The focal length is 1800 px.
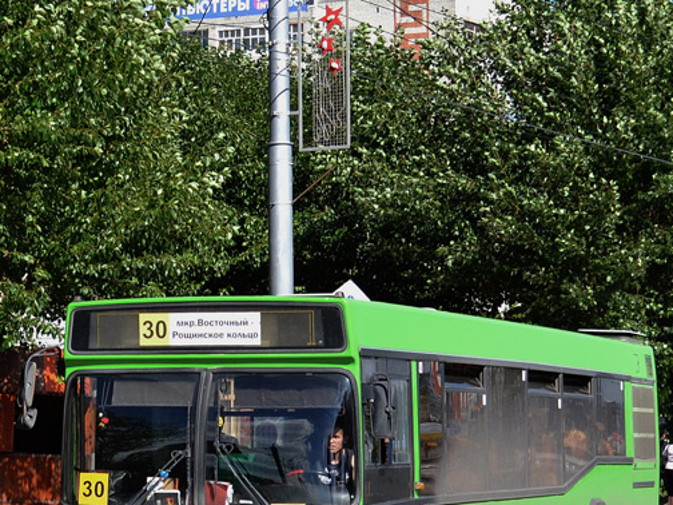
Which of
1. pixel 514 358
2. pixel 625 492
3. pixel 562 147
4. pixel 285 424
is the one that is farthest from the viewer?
pixel 562 147

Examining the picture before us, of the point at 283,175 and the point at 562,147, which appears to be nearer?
the point at 283,175

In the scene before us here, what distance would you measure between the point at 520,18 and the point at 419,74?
234cm

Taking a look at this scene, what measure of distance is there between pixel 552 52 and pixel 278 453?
23213 mm

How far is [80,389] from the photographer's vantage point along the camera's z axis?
13861mm

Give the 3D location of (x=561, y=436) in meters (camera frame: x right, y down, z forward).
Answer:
(2.25, 1.83, 17.98)

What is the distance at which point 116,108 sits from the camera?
75.1 ft

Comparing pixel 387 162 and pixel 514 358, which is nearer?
pixel 514 358

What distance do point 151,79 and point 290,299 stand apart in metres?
10.2

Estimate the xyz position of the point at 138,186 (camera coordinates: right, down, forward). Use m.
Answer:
(-2.64, -0.88, 23.82)

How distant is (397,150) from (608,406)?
1780 centimetres

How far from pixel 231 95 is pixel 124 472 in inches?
1391

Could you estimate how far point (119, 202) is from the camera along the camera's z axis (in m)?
23.2

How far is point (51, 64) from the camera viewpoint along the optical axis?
21.0 metres

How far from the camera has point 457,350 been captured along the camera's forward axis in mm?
15575

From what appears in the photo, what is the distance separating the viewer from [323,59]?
23.1m

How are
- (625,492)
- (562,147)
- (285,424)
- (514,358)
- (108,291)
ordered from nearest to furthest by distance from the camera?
(285,424)
(514,358)
(625,492)
(108,291)
(562,147)

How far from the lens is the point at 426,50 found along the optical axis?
123 ft

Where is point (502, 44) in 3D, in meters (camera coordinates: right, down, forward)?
(3.35, -4.19, 36.20)

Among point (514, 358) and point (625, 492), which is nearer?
point (514, 358)

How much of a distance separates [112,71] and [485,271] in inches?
571

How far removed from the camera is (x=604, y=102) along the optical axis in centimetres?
3473

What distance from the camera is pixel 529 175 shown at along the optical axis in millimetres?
34318
